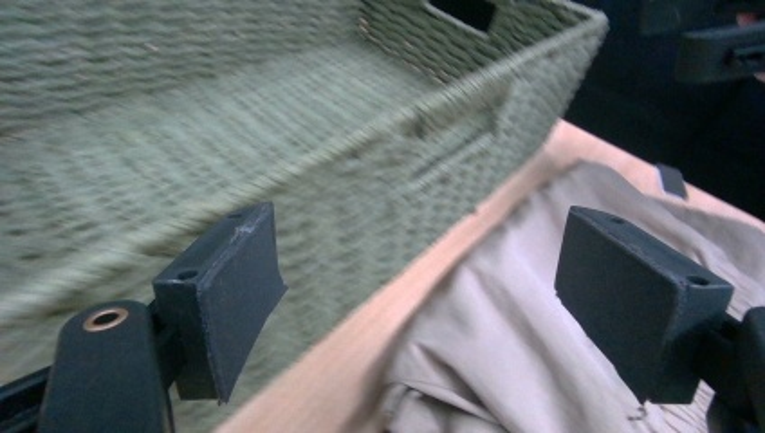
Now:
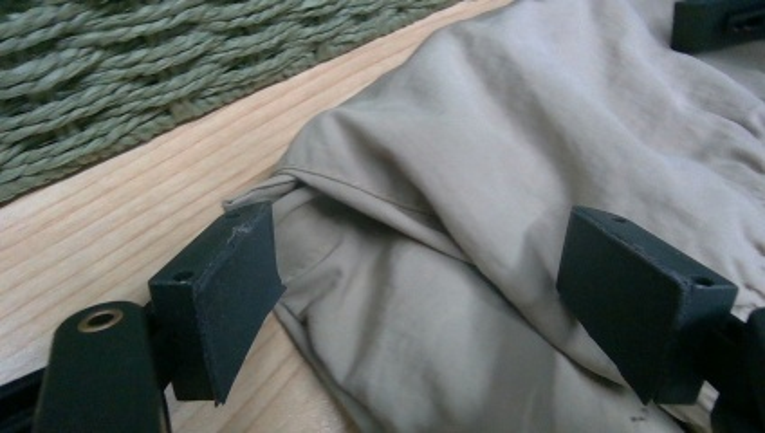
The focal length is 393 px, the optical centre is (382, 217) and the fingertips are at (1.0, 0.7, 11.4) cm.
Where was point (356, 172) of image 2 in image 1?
[432, 375]
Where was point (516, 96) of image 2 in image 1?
[511, 310]
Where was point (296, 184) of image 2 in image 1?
[407, 389]
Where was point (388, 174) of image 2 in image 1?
[449, 375]
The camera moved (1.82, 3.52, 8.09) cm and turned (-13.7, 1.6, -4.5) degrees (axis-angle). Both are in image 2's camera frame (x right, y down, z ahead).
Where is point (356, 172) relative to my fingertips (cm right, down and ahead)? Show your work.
Same point in image 1: (432, 375)
Lens distortion: small
With the camera's turn undone = (432, 375) rotated by (13.7, -1.6, 4.5) degrees = (410, 276)
Parallax in y = 276 - 172 = 104 px
Pixels from centre = 276 - 217 = 59 px
Depth = (focal length * move down - pixels from centre * move ahead) / parallax = (393 * 3.52 - 59 * 8.09) / 104 = (1383.36 - 477.31) / 104 = 906.05 / 104 = 8.7 cm
Right of the camera = (x - centre x) * depth / focal length = (356 - 382) * 8.7 / 393 = -0.6 cm
Down from the camera = (y - centre y) * depth / focal length = (172 - 217) * 8.7 / 393 = -1.0 cm
From the fingertips = (right, down, depth) - fingertips = (-0.6, -1.0, 8.7) - (1.0, 0.7, 11.4) = (-1.6, -1.7, -2.7) cm
Would the fingertips close on that exact spot? no
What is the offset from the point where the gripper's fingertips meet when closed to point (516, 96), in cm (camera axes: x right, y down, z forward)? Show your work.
Same point in image 1: (511, 310)
Lens distortion: small
With the camera's turn undone = (511, 310) rotated by (13.7, -1.6, 4.5) degrees = (492, 223)
Parallax in y = 223 - 96 = 127 px
Pixels from centre = 223 - 217 = 6 px
Depth = (focal length * move down - pixels from centre * move ahead) / parallax = (393 * 3.52 - 6 * 8.09) / 127 = (1383.36 - 48.54) / 127 = 1334.82 / 127 = 10.5 cm
Right of the camera = (x - centre x) * depth / focal length = (516 - 382) * 10.5 / 393 = 3.6 cm
Down from the camera = (y - centre y) * depth / focal length = (96 - 217) * 10.5 / 393 = -3.2 cm
From the fingertips = (right, down, depth) - fingertips = (3.6, -3.2, 10.5) - (1.0, 0.7, 11.4) = (2.6, -3.9, -0.9) cm
Would the fingertips close on that exact spot? no
